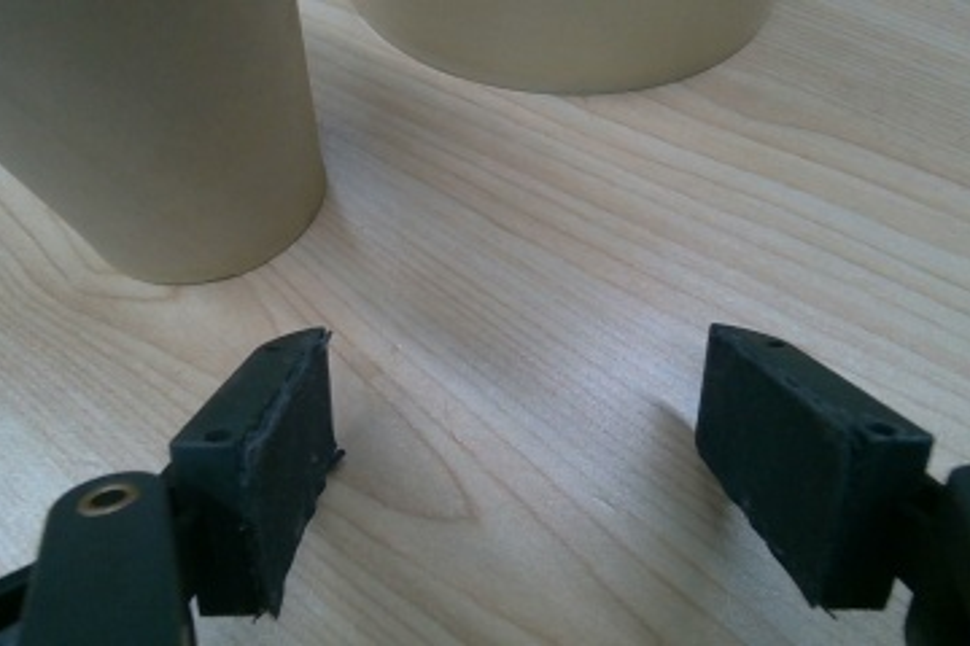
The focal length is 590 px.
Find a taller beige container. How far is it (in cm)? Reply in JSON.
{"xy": [548, 47], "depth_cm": 14.1}
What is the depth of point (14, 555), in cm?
9.6
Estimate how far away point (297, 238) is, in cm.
12.8
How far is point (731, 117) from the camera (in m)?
0.148
